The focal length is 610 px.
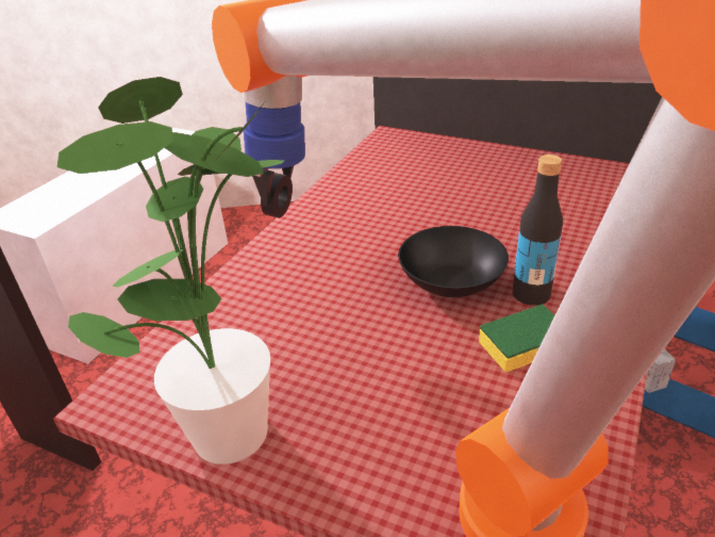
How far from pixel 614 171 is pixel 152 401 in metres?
1.01

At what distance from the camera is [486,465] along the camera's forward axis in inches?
22.11

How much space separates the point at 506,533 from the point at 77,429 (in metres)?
0.54

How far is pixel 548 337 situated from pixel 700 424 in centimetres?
173.7

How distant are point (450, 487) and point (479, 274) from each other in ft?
1.32

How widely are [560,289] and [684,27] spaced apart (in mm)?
731

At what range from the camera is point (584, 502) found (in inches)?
24.54

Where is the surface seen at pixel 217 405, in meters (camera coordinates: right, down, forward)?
(-0.147, 0.144, 0.653)

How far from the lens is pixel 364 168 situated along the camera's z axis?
1.34 metres

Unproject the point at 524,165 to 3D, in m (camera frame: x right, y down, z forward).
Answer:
(0.362, -0.223, 1.317)

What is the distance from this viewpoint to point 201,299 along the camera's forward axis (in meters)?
0.64

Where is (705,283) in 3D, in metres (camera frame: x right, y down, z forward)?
(0.208, 0.009, 0.358)

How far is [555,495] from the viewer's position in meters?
0.55

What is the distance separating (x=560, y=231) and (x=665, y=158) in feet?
1.86

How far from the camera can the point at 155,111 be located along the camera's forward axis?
2.220ft

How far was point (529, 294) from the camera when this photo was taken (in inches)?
36.45

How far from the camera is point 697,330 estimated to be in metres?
1.76

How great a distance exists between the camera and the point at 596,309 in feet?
1.30
